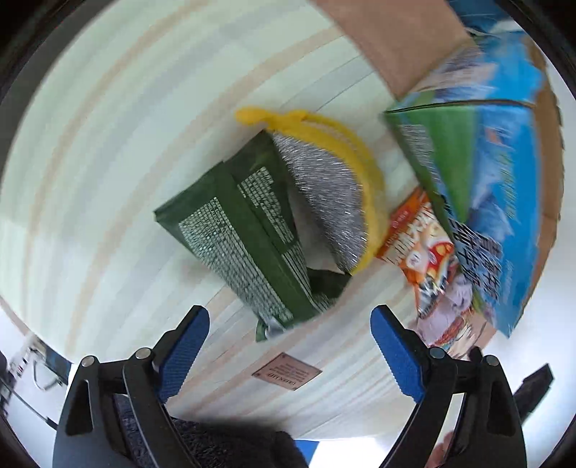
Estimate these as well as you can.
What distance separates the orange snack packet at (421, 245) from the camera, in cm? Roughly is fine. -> 15
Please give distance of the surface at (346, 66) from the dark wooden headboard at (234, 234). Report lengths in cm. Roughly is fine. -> Not visible
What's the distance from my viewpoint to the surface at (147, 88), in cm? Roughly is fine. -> 7
